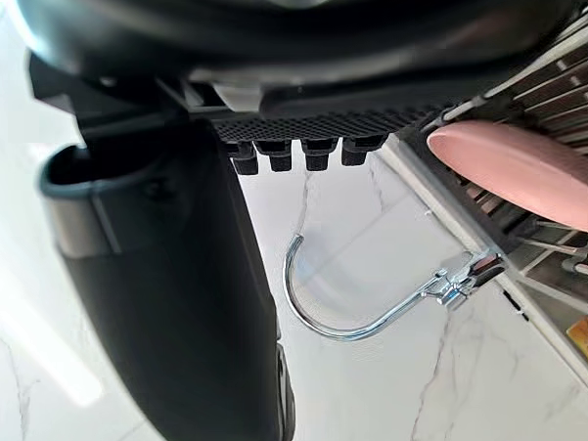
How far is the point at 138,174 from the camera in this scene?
4.6 cm

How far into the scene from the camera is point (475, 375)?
558 millimetres

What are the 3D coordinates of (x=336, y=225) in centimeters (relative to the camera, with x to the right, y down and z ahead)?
(8.2, 1.0, 57.7)

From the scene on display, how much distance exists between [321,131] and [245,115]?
25 mm

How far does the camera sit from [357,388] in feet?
1.91

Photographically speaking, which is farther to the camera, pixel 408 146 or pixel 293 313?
pixel 293 313

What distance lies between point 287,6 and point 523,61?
45mm

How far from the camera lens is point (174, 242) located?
0.05 meters

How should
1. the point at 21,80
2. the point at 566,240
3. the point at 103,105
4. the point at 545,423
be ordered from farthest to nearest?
1. the point at 21,80
2. the point at 545,423
3. the point at 566,240
4. the point at 103,105

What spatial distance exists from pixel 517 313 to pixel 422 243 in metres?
0.21

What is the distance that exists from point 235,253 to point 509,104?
385mm

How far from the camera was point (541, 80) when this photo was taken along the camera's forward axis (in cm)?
27.2

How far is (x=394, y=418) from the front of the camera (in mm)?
579

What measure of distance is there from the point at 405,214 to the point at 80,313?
0.77 meters

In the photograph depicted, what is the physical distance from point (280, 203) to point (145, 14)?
0.55 metres

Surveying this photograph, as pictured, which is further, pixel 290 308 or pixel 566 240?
pixel 290 308

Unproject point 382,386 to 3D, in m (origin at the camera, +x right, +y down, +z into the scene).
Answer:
(0.174, 0.328, 0.578)

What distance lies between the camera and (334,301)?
584mm

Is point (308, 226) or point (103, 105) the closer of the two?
point (103, 105)

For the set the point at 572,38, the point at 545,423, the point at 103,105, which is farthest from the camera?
the point at 545,423

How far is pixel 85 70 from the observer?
4.7cm

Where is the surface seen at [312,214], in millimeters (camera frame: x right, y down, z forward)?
(36, -12, 581)

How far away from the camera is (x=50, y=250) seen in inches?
28.42
